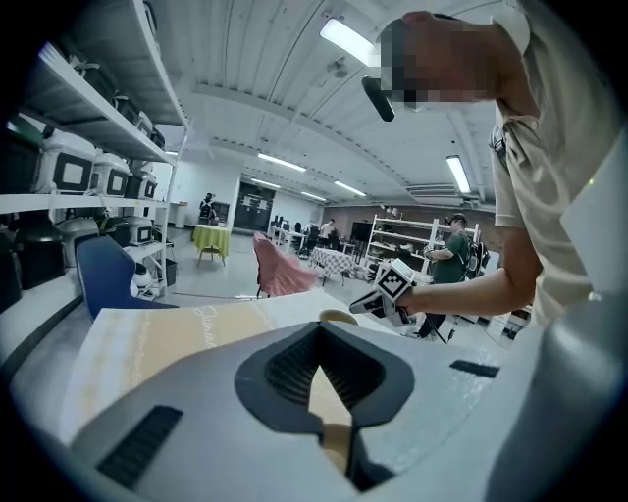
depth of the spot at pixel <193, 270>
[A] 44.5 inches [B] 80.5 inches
B
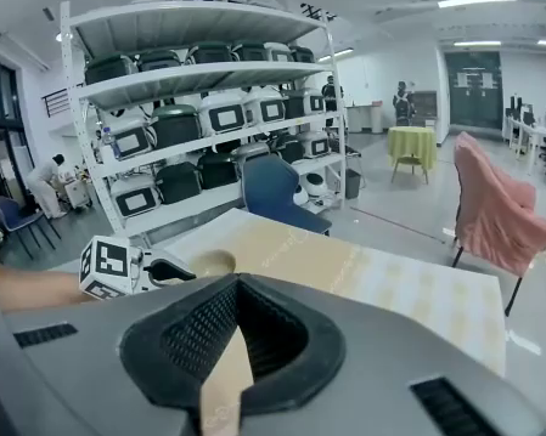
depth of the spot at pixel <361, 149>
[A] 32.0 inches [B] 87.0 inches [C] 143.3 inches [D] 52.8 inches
C
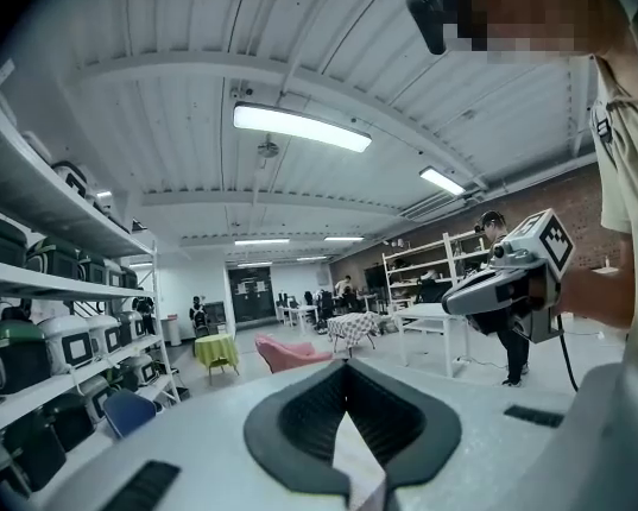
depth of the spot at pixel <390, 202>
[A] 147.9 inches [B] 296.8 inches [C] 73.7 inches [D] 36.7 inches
A
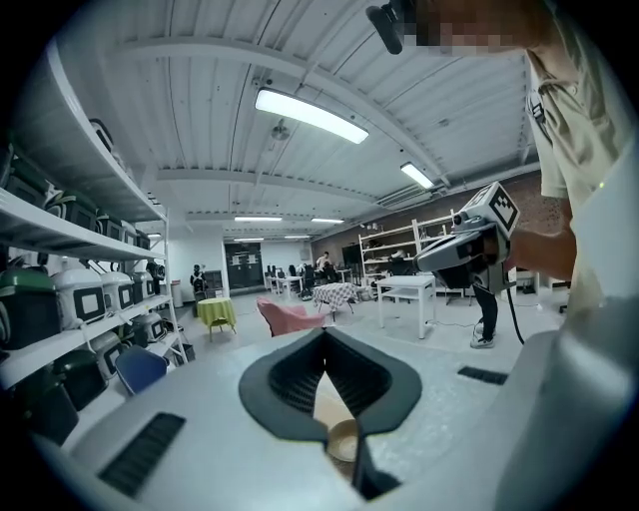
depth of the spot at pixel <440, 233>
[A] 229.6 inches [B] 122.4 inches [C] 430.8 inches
B
